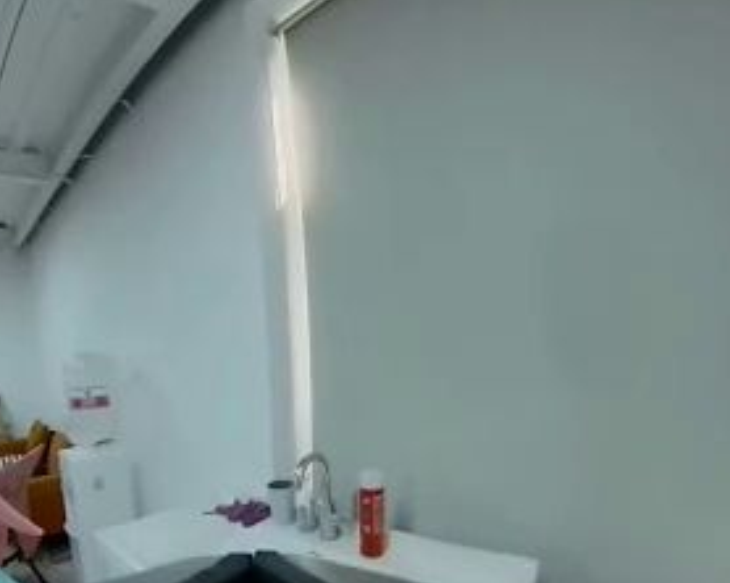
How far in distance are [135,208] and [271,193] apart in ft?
3.23

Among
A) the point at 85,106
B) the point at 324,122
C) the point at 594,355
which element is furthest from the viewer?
the point at 85,106

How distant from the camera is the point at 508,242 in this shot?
98.8 cm

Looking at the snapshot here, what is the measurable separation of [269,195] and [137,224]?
3.072 ft

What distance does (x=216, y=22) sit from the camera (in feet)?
4.89

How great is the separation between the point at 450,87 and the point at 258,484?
1326 mm

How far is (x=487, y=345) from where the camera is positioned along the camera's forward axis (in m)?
0.99

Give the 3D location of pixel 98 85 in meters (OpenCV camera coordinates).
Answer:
(-1.408, -1.239, 1.829)

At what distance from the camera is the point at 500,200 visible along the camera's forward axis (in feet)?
3.30

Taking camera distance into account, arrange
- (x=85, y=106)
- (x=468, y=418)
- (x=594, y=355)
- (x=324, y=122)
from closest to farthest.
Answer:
(x=594, y=355), (x=468, y=418), (x=324, y=122), (x=85, y=106)

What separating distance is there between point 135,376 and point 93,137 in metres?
1.78

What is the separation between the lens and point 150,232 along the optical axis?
1680 millimetres

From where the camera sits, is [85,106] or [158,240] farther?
[85,106]

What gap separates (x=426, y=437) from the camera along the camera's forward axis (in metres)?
1.05

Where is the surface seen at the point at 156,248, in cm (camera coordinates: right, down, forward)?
(-93.3, -22.4, 164.8)

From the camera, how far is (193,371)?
141.5 cm

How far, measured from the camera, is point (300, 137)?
4.535 feet

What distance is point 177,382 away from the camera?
148.2 centimetres

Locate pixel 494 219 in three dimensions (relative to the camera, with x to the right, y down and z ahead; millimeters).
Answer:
(321, -179, 1010)

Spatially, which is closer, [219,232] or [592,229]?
[592,229]

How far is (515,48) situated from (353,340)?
91.3 centimetres

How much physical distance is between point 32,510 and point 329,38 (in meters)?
2.64

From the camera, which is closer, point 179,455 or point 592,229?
point 592,229
